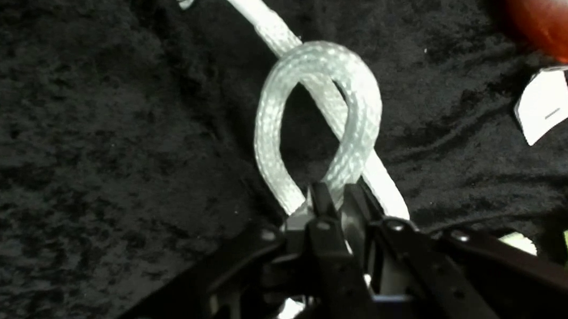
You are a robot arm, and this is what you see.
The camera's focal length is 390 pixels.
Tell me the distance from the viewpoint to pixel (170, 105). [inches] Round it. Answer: Roughly 8 inches from the viewpoint.
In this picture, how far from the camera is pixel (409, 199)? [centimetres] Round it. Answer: Somewhere near 25 centimetres.
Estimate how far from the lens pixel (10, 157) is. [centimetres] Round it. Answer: It's roughly 18 centimetres from the lens.
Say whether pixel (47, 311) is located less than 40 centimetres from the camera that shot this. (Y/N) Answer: Y.
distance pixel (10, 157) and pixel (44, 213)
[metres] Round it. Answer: Approximately 0.03 metres.
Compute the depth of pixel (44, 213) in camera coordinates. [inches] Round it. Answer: That's 8 inches.
